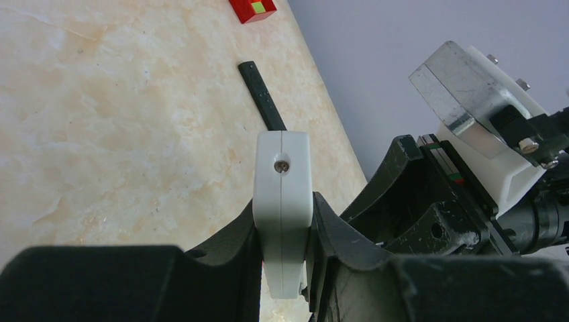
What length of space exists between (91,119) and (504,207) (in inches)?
12.85

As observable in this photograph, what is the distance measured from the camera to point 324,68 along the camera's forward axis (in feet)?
2.60

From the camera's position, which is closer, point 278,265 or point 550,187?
point 278,265

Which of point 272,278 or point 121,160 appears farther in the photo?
point 121,160

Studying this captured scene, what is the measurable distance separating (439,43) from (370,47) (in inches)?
6.14

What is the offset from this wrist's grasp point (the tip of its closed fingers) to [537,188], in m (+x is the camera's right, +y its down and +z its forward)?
(0.144, -0.004, 0.017)

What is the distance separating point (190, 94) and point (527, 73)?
2.238 feet

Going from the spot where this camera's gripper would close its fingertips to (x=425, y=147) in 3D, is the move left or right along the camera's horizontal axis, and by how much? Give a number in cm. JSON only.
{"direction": "right", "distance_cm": 7.8}

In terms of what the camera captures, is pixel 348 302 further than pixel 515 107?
No

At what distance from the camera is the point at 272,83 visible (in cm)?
54.9

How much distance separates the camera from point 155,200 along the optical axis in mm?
299

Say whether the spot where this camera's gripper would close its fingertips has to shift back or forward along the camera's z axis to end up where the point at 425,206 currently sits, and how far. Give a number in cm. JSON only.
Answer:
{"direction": "forward", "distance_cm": 2.1}

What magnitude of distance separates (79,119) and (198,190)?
0.454 ft

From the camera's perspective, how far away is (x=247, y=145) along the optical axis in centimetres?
44.1

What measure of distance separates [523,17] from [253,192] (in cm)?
74.4

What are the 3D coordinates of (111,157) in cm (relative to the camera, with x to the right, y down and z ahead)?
(-17.1, -0.4, 27.6)

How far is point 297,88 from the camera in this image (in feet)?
2.05

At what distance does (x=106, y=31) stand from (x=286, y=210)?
12.88 inches

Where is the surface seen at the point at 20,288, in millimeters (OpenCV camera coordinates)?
(-28, 14, 30)

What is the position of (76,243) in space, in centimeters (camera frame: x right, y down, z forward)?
(-17.1, 6.6, 23.0)

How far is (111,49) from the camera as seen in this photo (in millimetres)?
307

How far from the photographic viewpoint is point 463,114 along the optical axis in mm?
110

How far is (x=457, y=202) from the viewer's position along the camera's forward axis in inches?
5.58

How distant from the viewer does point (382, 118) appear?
774 millimetres

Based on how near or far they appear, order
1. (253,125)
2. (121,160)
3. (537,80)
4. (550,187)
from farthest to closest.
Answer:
1. (537,80)
2. (253,125)
3. (121,160)
4. (550,187)

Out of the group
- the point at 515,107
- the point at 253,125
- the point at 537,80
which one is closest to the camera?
the point at 515,107

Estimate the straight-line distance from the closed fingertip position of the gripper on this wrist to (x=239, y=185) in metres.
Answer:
0.26
